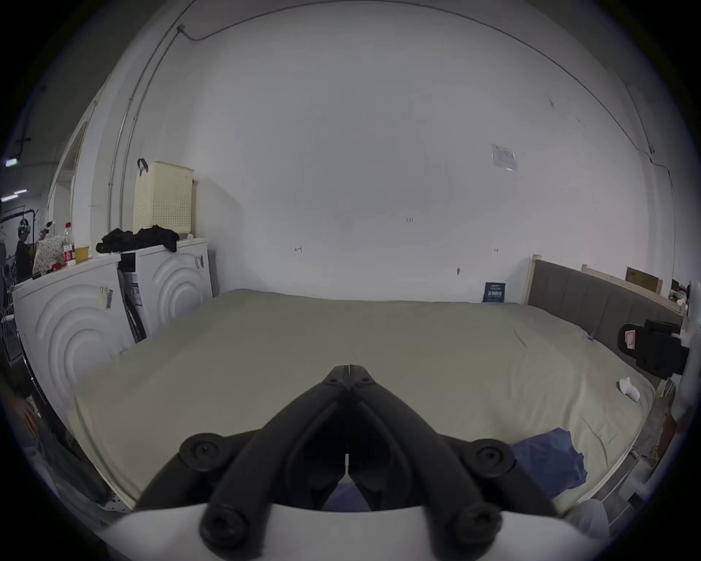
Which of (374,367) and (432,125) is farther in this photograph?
(432,125)

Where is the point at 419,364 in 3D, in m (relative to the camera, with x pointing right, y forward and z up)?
(0.206, 0.569, -0.248)

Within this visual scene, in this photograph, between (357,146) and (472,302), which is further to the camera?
(472,302)

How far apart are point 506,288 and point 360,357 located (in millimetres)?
1192

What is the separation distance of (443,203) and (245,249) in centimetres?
124.3

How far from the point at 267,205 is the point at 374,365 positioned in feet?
3.520

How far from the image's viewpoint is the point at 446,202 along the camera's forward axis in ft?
3.523

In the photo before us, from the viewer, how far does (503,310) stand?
0.974 meters

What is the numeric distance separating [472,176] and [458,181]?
0.116m

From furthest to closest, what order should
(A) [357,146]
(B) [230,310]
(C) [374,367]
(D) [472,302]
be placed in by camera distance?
(D) [472,302] → (A) [357,146] → (B) [230,310] → (C) [374,367]

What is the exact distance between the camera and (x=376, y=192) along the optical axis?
1.088 metres

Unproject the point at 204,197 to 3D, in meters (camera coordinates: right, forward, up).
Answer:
(-1.027, 1.138, 0.587)

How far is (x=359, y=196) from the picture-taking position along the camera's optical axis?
1.098 meters

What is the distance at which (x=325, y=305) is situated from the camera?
1032 millimetres

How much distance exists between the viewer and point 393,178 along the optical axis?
1.061 meters

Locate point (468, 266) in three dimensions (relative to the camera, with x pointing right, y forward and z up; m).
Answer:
(0.729, 1.153, 0.092)

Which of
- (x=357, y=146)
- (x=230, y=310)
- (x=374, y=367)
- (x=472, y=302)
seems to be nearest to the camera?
(x=374, y=367)

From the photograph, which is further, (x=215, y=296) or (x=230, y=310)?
(x=215, y=296)

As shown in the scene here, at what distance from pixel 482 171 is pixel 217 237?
1.783 metres

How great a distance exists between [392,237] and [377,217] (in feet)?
0.476

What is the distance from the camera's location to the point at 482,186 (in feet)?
3.365

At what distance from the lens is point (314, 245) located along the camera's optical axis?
3.871ft

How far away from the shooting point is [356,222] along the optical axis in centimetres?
113.6
